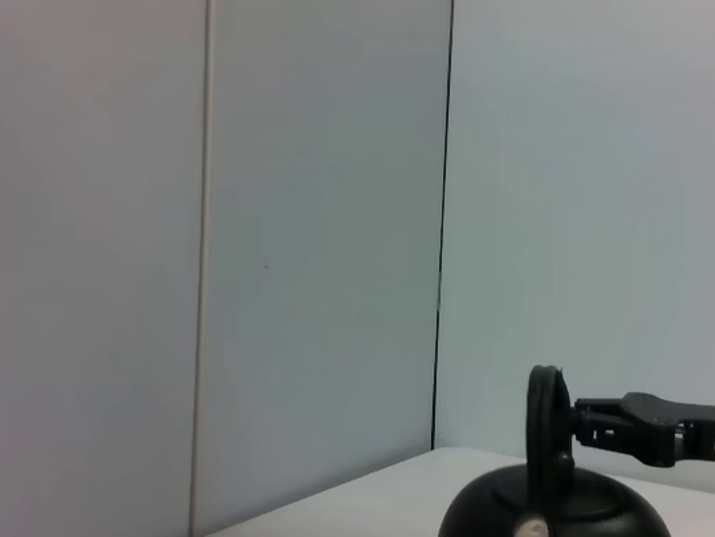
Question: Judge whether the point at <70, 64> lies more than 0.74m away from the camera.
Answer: no

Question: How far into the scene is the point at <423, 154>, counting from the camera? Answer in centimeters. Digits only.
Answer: 90.4

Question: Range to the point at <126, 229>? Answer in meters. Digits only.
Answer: 0.557

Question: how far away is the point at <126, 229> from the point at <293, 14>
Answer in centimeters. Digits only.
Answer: 25.8

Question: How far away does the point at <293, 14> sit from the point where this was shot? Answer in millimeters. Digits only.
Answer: 699

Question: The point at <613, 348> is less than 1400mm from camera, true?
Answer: yes

